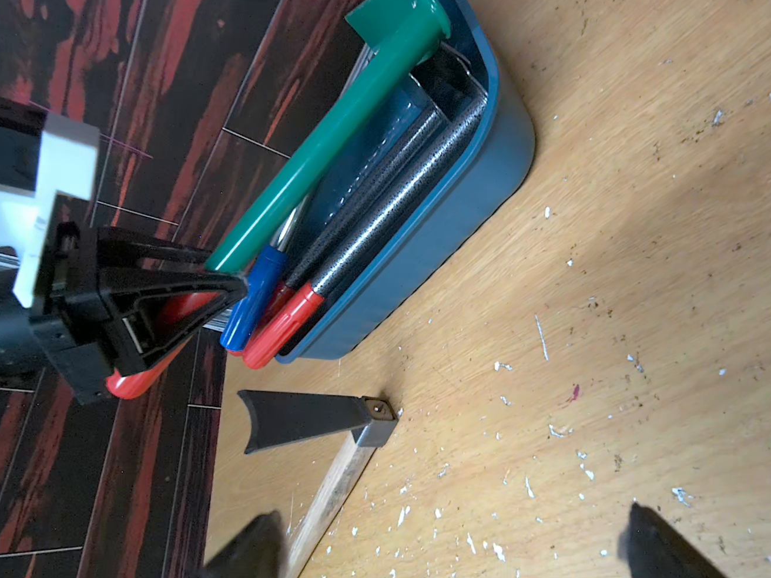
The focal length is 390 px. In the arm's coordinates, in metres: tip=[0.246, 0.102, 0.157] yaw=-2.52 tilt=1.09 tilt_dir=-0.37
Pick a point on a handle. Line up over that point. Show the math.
Handle: pixel (266, 343)
Where the gripper would land: (673, 506)
Error right in the picture ≈ -0.331 m
Error up in the picture ≈ 0.127 m
Picture right, in the arm's axes = (cos(yaw), sin(yaw)) = (cos(-2.52), sin(-2.52)) = (-0.813, -0.582)
Picture up, in the arm's axes = (-sin(yaw), cos(yaw)) = (0.582, -0.813)
Move = error right × picture right + error up × picture up = -0.331 × (-0.813, -0.582) + 0.127 × (0.582, -0.813) = (0.343, 0.089) m
Goal = tip + move = (0.246, 0.102) + (0.343, 0.089) = (0.589, 0.191) m
Distance to move = √(0.343² + 0.089²) = 0.354 m
Lined up already (within 0.02 m)? 0.354 ≥ 0.02, so no
